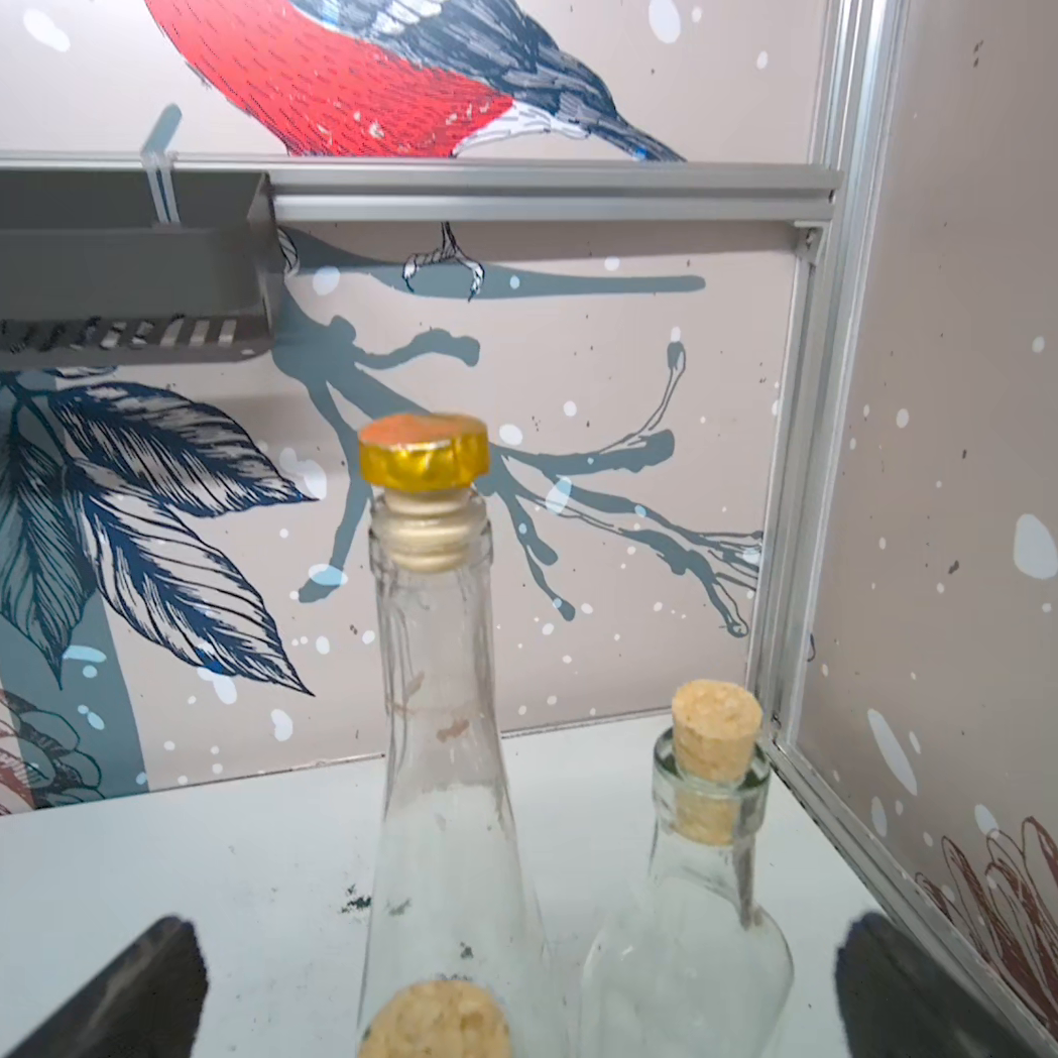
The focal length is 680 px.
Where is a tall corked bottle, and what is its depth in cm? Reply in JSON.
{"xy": [691, 974], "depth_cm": 18.7}
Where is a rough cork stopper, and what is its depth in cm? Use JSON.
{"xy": [718, 713], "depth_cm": 17.1}
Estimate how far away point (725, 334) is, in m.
0.55
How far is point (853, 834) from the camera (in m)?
0.56
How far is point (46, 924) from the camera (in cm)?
43.9
